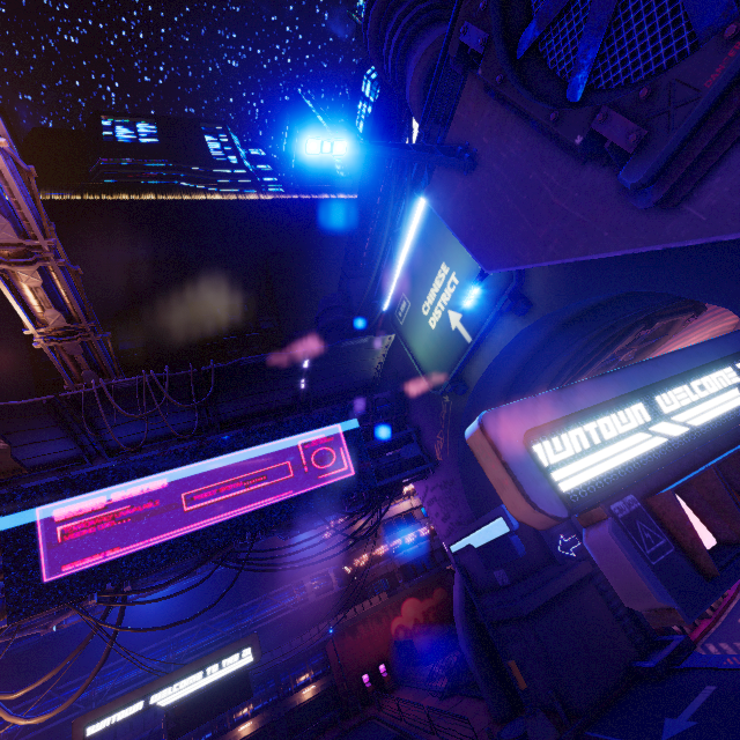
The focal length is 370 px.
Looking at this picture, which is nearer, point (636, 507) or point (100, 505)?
point (636, 507)

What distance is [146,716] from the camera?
89.7 feet

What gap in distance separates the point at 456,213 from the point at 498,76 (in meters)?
2.81

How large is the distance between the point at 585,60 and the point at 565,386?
3.94 m

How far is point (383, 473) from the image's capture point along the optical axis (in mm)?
19344

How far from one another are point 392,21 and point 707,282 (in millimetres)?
12178

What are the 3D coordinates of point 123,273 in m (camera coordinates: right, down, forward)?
(-45.12, -17.65, 67.62)

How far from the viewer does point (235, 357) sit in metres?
76.8

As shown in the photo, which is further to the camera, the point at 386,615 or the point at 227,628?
the point at 386,615

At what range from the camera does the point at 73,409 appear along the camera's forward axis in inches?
501

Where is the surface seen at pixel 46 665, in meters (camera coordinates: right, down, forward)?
(-31.39, 28.69, 35.94)

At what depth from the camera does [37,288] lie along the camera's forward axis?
17078 millimetres

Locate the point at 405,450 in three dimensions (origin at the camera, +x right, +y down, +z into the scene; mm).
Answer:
(1899, 4327, 19922)

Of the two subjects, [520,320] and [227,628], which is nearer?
[520,320]

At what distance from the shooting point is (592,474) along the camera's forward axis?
2.78 m

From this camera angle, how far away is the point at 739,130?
3645 mm

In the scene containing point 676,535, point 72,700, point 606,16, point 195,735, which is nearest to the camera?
point 676,535

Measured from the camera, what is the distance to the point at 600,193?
5188 millimetres

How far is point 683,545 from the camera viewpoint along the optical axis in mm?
2520

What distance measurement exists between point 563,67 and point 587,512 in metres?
5.53

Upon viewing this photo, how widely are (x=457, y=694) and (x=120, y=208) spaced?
8299 centimetres

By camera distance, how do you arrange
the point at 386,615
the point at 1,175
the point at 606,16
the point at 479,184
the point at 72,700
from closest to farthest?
the point at 606,16, the point at 479,184, the point at 72,700, the point at 1,175, the point at 386,615

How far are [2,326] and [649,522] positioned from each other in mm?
83716
